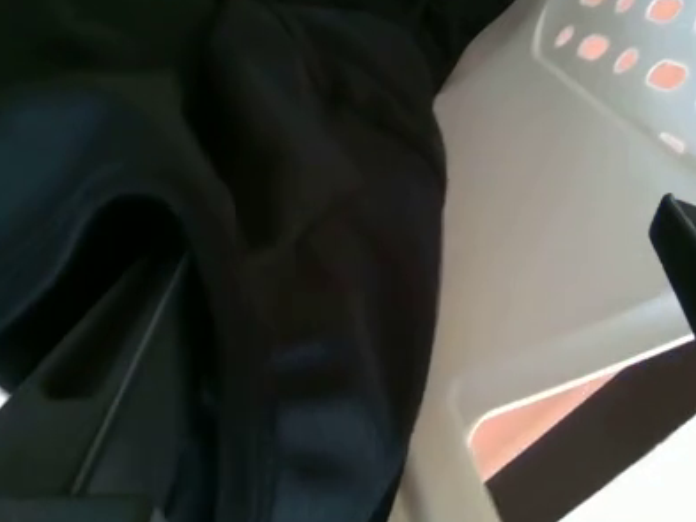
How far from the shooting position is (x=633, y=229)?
235mm

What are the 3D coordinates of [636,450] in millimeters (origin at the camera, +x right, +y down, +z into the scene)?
(260, 171, 495)

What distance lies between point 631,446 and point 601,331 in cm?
36.2

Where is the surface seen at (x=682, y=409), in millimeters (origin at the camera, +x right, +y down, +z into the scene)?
(296, 132, 480)

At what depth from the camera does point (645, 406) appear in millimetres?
508

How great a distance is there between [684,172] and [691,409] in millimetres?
322

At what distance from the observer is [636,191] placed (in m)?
0.25

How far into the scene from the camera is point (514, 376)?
20.9 cm

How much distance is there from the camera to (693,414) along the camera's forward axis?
47.0cm

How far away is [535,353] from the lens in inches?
8.42

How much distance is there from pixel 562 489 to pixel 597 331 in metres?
0.39

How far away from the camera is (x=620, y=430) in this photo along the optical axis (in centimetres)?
51.5

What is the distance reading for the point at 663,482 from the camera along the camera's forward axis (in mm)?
465

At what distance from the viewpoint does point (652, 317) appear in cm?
20.3

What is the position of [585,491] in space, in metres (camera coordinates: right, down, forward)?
(0.220, 0.213, 0.515)
